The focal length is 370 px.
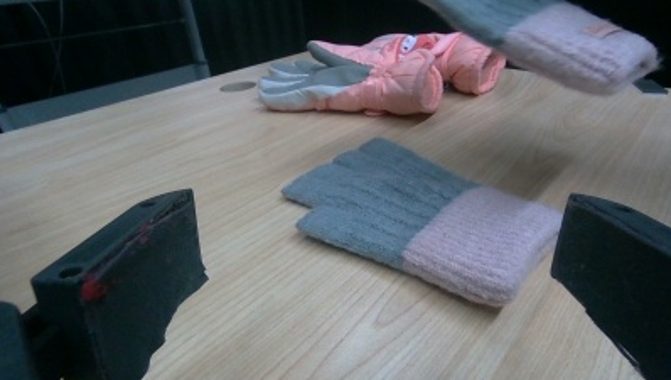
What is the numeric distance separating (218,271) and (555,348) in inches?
6.30

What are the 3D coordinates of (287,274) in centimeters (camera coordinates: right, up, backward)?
(-2.5, -4.3, -18.9)

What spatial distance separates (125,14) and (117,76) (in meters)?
0.246

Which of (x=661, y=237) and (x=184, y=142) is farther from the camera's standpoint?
(x=184, y=142)

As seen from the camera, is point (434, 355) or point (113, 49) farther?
point (113, 49)

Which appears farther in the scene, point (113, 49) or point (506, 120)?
point (113, 49)

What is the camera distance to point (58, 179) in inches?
11.90

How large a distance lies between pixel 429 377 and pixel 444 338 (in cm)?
1.9

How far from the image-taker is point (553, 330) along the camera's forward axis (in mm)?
149

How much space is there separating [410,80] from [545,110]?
142 millimetres

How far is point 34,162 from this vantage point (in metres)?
0.335

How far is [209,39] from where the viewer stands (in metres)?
1.656

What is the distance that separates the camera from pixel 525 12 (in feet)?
0.608

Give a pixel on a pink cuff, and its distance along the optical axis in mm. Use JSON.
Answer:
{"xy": [479, 244], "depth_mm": 169}

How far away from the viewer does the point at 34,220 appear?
0.251 m

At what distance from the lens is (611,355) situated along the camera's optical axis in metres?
0.138

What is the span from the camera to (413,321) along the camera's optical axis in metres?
0.158

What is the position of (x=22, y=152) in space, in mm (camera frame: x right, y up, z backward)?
(-304, 36, -359)
